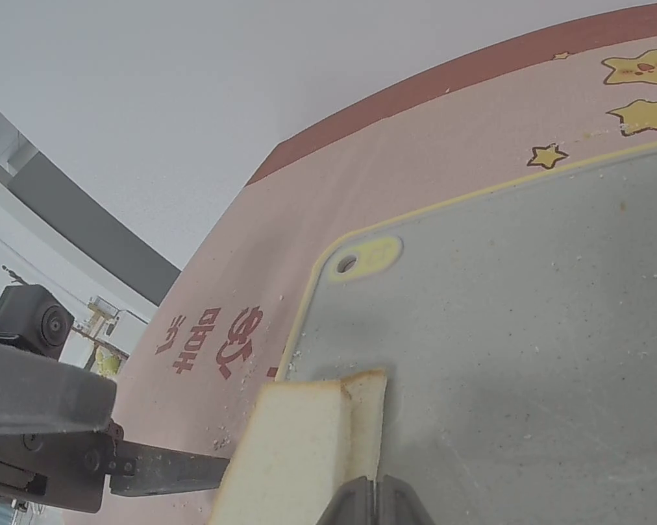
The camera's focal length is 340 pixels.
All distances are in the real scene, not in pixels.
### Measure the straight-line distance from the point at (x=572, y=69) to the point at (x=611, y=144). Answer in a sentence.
It's about 11.4 centimetres.

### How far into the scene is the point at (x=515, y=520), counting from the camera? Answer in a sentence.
Its depth is about 6.1 centimetres.

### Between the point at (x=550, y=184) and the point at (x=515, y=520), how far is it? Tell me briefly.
Around 13.4 centimetres, point to point.

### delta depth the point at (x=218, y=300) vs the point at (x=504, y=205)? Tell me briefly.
Looks like 14.7 centimetres.

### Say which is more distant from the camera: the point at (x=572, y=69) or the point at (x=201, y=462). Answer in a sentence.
The point at (x=572, y=69) is further away.

